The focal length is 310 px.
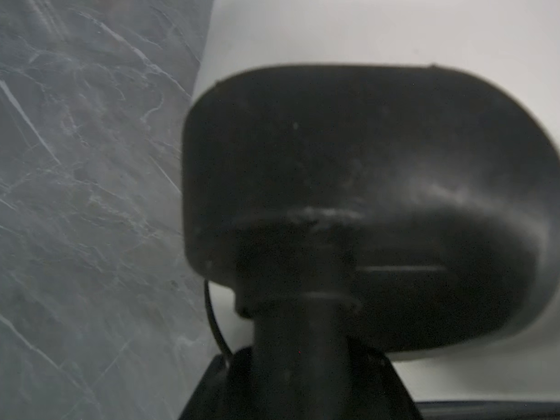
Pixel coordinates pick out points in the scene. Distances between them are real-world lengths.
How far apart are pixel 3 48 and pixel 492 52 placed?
0.481 meters

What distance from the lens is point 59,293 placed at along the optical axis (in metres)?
0.261

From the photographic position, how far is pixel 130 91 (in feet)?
1.124

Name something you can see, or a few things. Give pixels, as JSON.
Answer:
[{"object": "black wheel housing", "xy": [374, 188]}]

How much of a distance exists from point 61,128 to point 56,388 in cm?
22.1

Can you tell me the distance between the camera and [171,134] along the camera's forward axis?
1.058 feet

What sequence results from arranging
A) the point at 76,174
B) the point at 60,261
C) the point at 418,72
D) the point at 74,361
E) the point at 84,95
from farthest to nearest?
the point at 84,95 > the point at 76,174 > the point at 60,261 > the point at 74,361 > the point at 418,72

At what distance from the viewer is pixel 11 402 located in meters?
0.233

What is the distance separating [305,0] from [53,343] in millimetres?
285

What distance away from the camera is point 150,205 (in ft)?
0.958

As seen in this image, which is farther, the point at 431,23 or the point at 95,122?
the point at 95,122

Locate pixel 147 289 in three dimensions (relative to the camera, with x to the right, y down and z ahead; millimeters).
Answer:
(-107, 61, 263)

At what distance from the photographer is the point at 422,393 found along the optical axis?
3.78 inches

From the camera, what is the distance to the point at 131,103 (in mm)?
336

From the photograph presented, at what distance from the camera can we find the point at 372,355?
0.200ft

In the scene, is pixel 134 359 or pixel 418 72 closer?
pixel 418 72

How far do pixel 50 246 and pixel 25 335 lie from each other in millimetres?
65

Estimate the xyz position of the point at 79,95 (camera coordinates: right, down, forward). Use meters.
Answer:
(-0.209, -0.113, 0.338)
